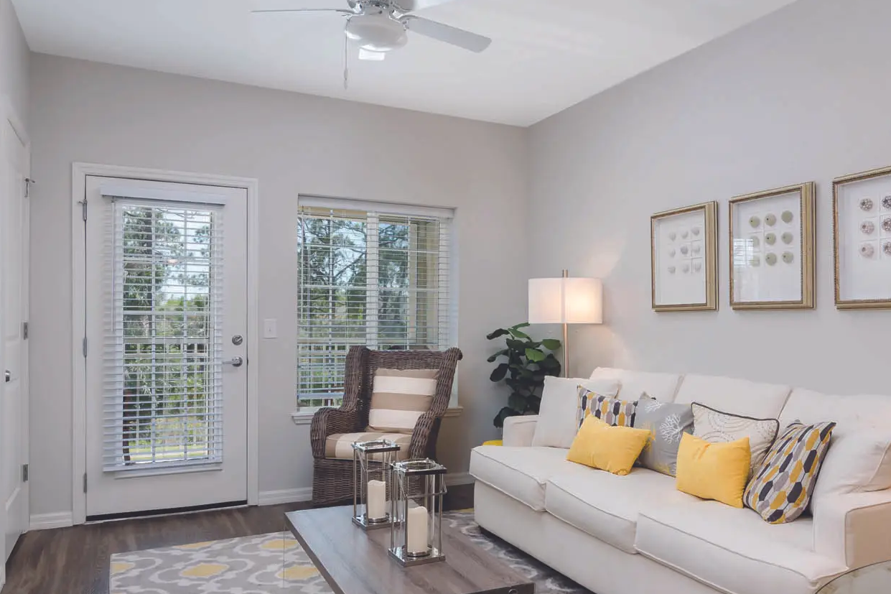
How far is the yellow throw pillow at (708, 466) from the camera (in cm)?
286.9
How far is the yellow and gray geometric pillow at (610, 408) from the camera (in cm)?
370.1
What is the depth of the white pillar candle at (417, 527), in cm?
242.6
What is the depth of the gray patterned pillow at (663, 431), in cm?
341.6
